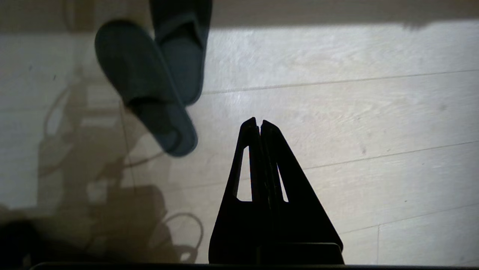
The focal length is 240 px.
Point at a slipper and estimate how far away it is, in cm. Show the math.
Pixel: (130, 57)
Opposite edges: (107, 22), (190, 152)
Span in the image = √((190 − 107)² + (152 − 22)²) = 154 px
Physical span ≈ 27.6 cm
Distance from the camera = focal length × physical span / span in the image = 240 × 27.6 / 154 = 43.0 cm
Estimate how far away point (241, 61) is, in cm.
49.8
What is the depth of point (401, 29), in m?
0.562
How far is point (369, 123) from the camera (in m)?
0.593
